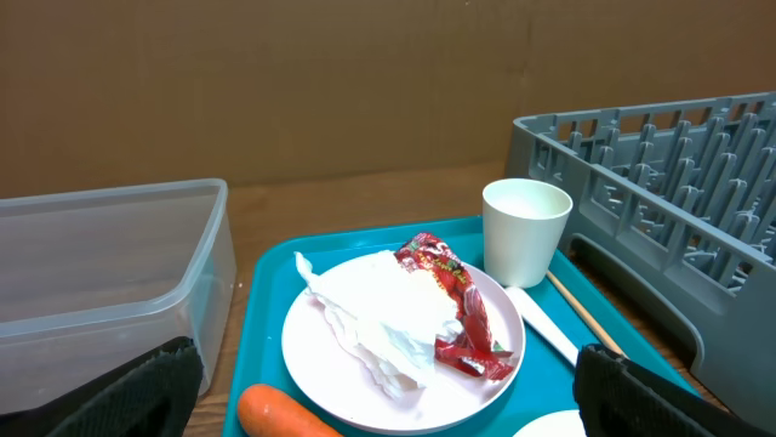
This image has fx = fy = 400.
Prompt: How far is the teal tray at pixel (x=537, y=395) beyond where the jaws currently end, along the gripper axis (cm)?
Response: Roughly 12.0 centimetres.

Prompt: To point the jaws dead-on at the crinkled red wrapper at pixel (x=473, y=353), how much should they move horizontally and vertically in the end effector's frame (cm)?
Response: 5.9 centimetres right, then 13.2 centimetres down.

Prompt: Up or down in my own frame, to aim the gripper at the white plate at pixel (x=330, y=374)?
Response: Down.

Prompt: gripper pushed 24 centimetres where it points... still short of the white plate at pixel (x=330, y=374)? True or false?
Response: False.

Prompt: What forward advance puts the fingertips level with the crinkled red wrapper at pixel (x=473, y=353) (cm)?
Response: Roughly 13.5 centimetres.

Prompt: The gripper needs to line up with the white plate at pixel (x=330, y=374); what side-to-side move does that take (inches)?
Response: 1.7 inches left.

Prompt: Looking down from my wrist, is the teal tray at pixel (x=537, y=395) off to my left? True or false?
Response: False.

